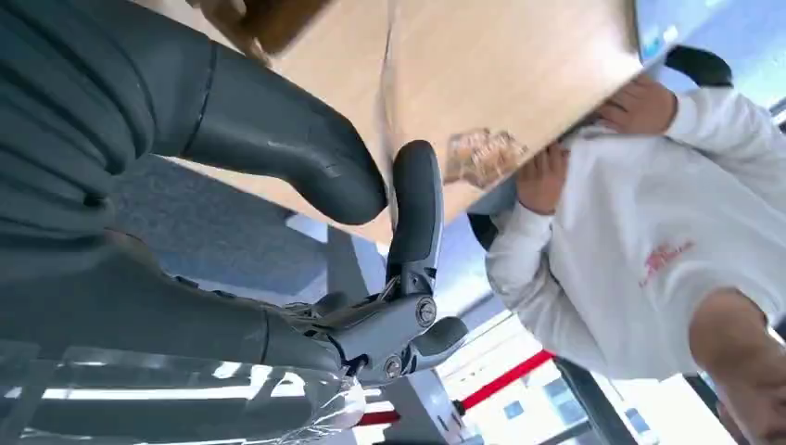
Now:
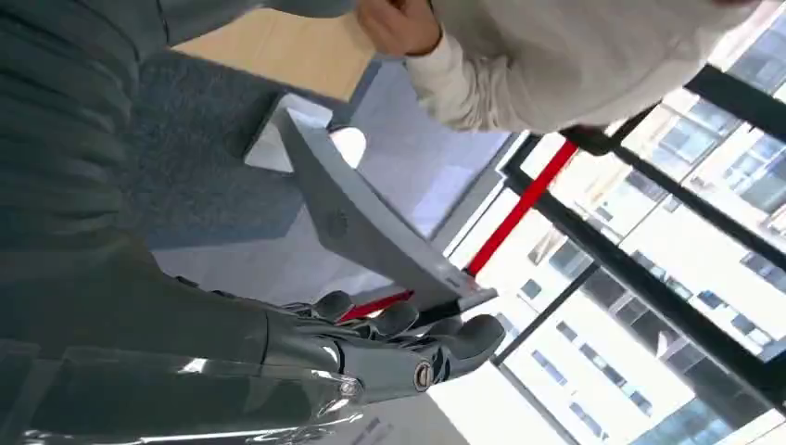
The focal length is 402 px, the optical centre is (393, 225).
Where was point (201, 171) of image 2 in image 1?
[244, 219]
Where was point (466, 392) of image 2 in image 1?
out of view
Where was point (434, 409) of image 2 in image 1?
out of view
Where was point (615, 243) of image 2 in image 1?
[616, 409]
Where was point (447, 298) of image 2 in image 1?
[433, 437]
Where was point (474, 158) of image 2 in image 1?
hidden
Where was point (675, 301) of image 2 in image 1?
out of view
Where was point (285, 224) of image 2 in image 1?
[301, 284]
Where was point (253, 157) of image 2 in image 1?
[296, 220]
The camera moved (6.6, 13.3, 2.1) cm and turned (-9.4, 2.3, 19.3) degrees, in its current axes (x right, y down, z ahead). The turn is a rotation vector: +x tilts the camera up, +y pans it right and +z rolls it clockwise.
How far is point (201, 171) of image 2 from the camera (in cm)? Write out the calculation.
Match in image 1: (244, 219)
Lens distortion: small
With the camera's turn undone = (244, 219) rotated by (9.4, -2.3, -19.3) degrees = (220, 207)
Shift in y = 207 - 171 = 36 px
Pixels from centre = 207 - 225 = -18 px
Depth = (focal length × move down - pixels from centre × move ahead) / shift = (402 × 13.3 - (-18) × 2.1) / 36 = (5346.6 - (-37.8)) / 36 = 5384.4 / 36 = 149.6 cm
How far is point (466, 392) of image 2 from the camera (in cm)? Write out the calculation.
Match in image 1: out of view, so can't triangulate
Depth ≈ 333.3 cm
